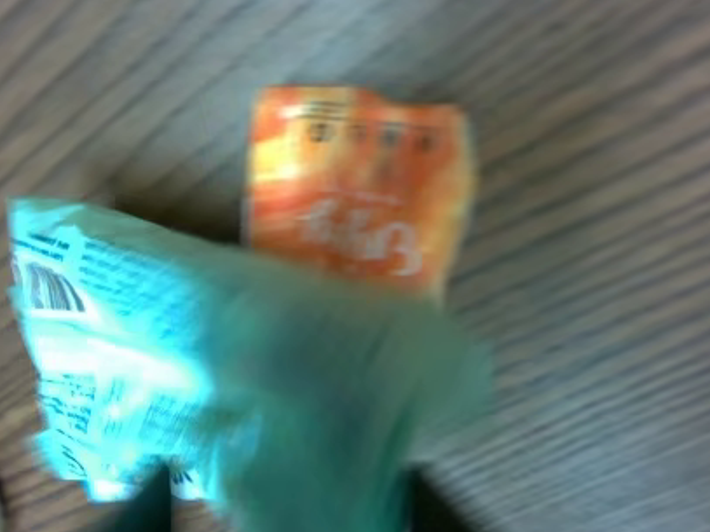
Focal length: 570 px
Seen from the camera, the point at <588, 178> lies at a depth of 0.16 m.
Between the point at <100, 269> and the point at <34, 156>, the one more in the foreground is the point at <100, 269>.
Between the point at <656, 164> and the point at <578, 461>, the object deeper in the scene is the point at <578, 461>.
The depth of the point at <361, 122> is 0.13 m.
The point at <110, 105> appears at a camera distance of 0.16 m.
